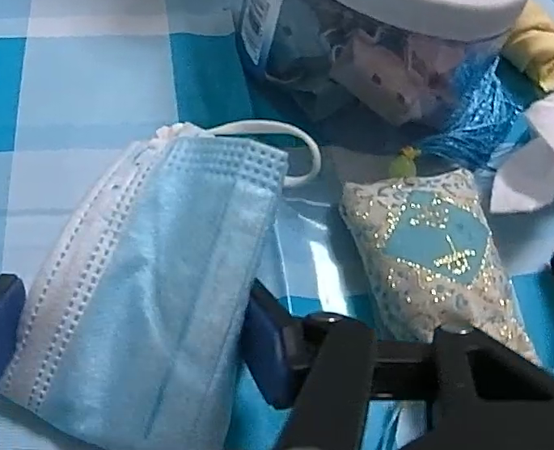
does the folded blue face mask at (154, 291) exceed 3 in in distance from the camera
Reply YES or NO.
YES
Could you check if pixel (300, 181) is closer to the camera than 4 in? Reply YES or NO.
NO
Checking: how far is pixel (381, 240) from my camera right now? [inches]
7.0 in
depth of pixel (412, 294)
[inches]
6.6 in
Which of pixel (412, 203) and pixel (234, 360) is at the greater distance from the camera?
pixel (412, 203)
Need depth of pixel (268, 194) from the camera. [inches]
5.5 in
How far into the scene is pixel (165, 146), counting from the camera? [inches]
5.7 in
